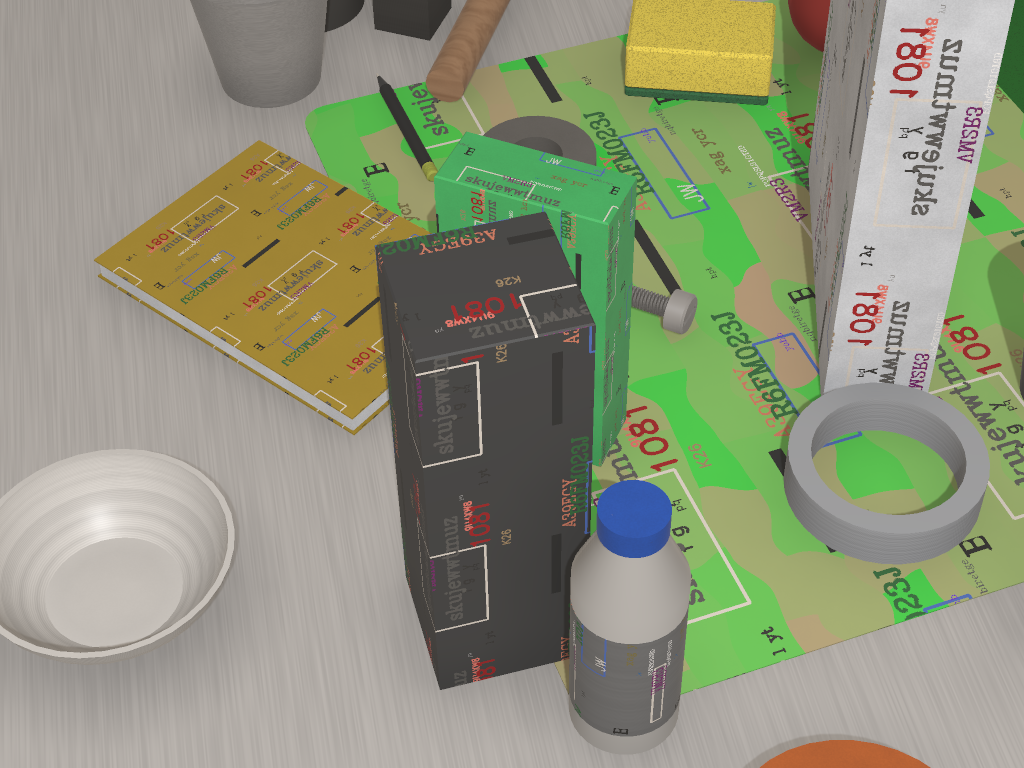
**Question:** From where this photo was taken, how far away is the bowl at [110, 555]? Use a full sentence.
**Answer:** From the viewpoint of this photo, the bowl at [110, 555] is 89.7cm away.

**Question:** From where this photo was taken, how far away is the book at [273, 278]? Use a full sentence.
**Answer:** Seen from the camera, the book at [273, 278] lies at a depth of 101.6cm.

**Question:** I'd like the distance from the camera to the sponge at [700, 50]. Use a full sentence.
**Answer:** The range from the camera to the sponge at [700, 50] is 111.3cm.

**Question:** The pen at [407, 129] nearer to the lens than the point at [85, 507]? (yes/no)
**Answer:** No.

